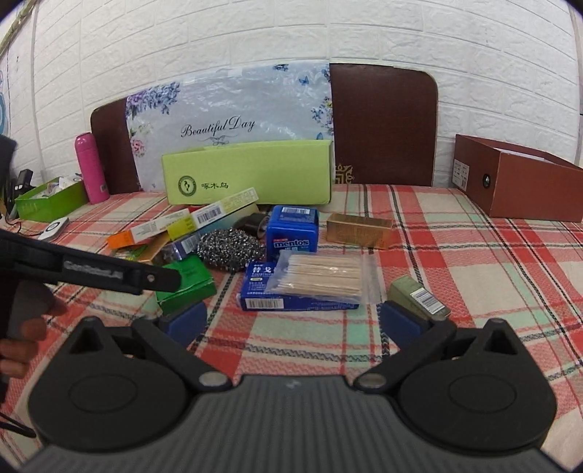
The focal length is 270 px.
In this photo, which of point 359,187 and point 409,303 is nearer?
point 409,303

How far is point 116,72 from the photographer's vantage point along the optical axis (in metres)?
0.495

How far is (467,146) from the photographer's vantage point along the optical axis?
412mm

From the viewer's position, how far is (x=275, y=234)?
27.8 cm

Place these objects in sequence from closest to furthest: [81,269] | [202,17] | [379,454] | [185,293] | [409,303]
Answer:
[379,454] < [81,269] < [409,303] < [185,293] < [202,17]

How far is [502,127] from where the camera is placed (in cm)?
43.2

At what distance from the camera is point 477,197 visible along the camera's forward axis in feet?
1.286

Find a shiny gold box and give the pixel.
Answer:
(359, 231)

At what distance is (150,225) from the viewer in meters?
0.315

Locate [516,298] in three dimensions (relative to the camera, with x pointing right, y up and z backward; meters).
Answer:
(0.241, -0.068, -0.212)

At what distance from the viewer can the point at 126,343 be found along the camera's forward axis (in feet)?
0.245

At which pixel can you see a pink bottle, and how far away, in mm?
(89,167), 547 mm

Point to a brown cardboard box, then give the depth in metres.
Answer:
(517, 182), 0.315 metres

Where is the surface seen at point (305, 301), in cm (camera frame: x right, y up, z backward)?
(1.1, -5.8, -23.5)

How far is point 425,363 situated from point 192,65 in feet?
2.092

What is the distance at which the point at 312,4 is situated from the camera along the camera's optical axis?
0.390 meters

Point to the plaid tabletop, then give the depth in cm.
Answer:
(456, 233), 33.1 cm

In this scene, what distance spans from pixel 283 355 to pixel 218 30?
0.599 metres

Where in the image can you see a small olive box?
(419, 295)

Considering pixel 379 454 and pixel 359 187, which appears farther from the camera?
pixel 359 187

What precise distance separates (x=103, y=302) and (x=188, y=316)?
0.746 feet

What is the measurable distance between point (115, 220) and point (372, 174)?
1.719ft
